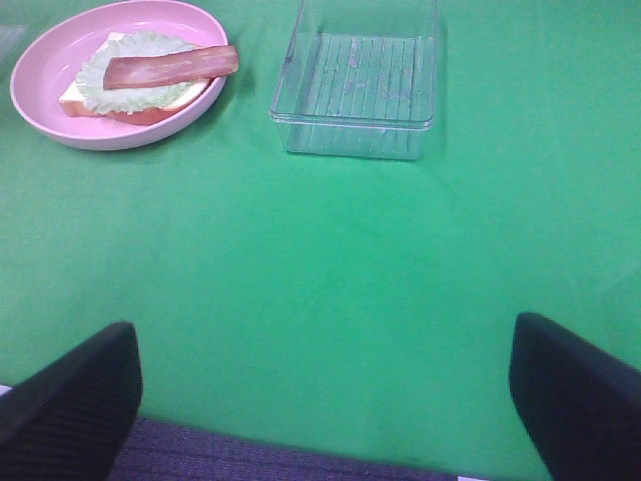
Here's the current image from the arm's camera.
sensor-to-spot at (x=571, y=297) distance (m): 0.338
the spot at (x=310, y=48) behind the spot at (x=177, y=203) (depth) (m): 0.098
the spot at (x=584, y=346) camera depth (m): 0.100
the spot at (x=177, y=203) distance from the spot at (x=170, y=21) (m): 0.239
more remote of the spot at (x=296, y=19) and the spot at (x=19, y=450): spot at (x=296, y=19)
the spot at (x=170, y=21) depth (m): 0.534
